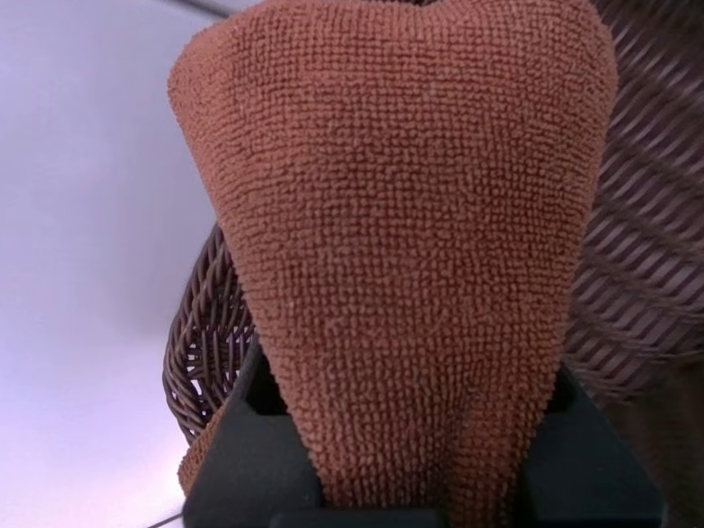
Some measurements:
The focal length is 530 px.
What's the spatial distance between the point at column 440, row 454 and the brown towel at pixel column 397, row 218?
around 3.1 centimetres
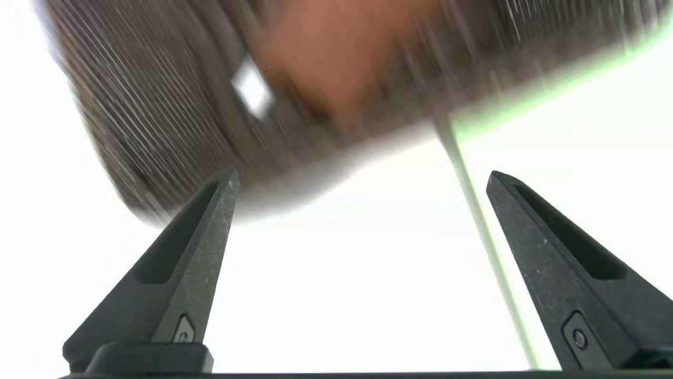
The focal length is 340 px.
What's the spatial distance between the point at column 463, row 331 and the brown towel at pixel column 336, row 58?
around 23.1 centimetres
